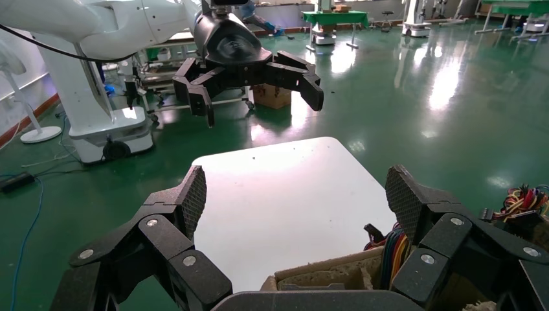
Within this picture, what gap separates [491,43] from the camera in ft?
17.388

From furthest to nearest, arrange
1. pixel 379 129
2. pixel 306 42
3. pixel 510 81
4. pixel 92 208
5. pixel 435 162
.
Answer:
pixel 306 42 → pixel 510 81 → pixel 379 129 → pixel 435 162 → pixel 92 208

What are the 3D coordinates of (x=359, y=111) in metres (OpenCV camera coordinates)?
(0.856, -0.489, 2.902)

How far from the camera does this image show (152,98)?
3.222 meters

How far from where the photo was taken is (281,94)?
2935 mm

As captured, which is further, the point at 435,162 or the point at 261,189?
the point at 435,162

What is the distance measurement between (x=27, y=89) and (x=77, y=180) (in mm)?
1847

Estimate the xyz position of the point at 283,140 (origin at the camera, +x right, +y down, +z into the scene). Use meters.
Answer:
(0.065, -0.159, 2.450)

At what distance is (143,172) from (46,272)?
869 millimetres

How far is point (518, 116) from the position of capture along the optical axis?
8.847 ft

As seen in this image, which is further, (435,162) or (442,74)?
(442,74)

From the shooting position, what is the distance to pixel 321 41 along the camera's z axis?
17.984 feet

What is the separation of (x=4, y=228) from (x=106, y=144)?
2.470 ft

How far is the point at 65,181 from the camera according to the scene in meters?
2.039

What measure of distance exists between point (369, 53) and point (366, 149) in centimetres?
329.5

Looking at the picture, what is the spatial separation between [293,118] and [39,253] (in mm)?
2132

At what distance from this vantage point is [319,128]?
2.619 m

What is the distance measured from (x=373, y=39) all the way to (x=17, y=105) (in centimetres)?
593.5

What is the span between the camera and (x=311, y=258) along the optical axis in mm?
669

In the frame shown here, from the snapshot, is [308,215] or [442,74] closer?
[308,215]

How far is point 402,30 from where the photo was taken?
6708mm

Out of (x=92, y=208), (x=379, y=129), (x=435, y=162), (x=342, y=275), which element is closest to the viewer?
(x=342, y=275)

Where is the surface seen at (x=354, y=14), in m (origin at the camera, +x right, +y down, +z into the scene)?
(1.408, -2.599, 5.063)
